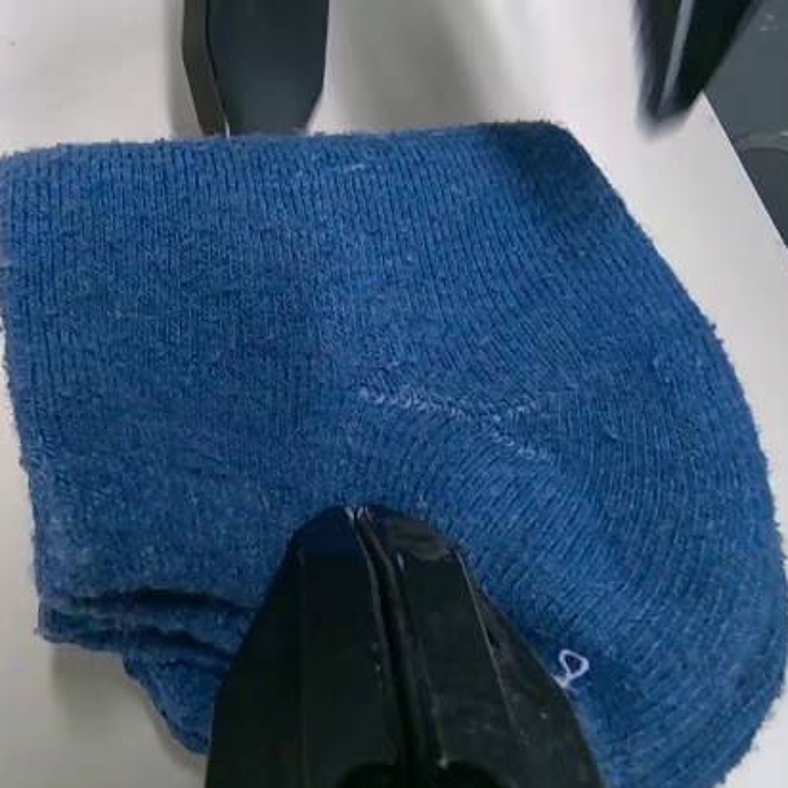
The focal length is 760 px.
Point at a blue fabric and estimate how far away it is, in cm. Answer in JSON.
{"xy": [433, 326], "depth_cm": 10.8}
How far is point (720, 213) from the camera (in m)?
0.15
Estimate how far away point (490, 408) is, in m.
0.10
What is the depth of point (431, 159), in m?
0.12
